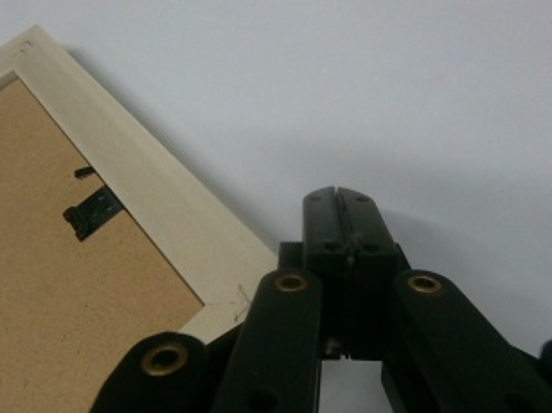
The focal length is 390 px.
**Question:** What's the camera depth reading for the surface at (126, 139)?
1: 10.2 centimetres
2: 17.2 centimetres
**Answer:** 2

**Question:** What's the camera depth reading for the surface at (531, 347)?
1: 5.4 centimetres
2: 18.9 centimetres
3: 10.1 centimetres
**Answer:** 3

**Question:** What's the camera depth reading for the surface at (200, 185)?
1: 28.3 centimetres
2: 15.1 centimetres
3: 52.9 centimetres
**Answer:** 2

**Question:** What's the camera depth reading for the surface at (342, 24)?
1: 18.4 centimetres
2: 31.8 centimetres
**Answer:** 1

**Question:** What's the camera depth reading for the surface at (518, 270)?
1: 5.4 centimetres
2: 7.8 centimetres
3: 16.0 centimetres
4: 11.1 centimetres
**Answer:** 4

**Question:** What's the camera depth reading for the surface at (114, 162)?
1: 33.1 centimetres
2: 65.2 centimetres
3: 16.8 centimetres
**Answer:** 3

